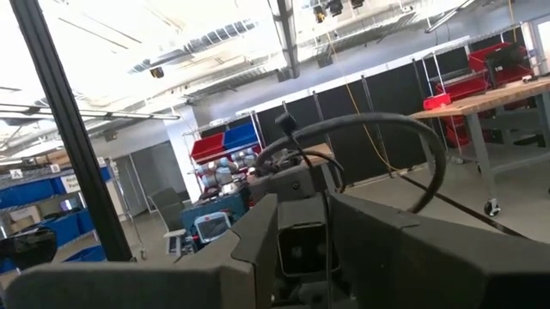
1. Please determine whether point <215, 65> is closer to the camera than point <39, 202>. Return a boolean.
False
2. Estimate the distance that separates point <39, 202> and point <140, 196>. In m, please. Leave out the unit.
2.41
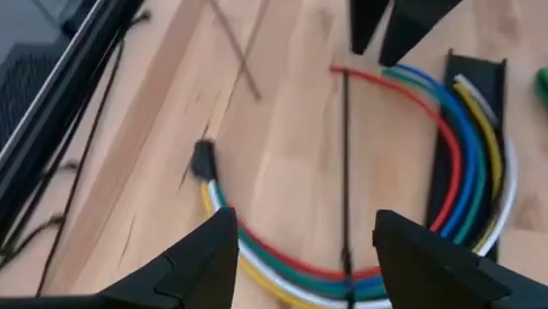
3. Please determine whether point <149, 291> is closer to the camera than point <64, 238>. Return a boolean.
True
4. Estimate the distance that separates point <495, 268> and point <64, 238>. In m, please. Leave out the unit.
0.29
